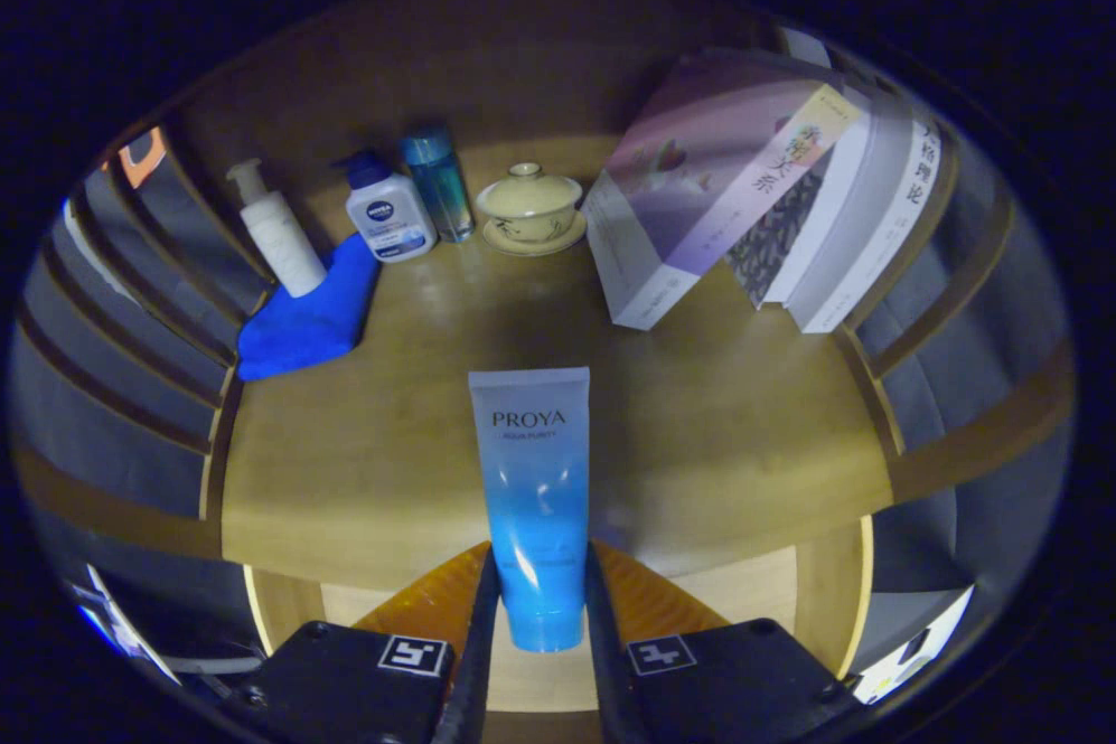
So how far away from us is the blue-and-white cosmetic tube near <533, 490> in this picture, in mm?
110 mm.

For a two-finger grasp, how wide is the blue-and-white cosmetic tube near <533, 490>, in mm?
33 mm.

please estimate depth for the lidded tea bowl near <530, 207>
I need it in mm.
229 mm.

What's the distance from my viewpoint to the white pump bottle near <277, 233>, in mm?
215 mm.

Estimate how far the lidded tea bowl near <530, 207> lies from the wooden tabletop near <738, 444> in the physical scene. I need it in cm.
23.7 cm.

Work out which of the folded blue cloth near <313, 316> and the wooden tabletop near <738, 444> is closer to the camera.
The wooden tabletop.

